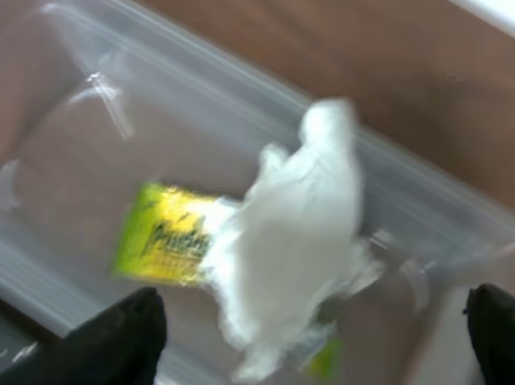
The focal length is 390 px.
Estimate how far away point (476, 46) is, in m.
0.352
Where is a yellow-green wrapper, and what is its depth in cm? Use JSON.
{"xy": [163, 244], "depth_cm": 25.1}
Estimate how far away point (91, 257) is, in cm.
24.4
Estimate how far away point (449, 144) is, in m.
0.312
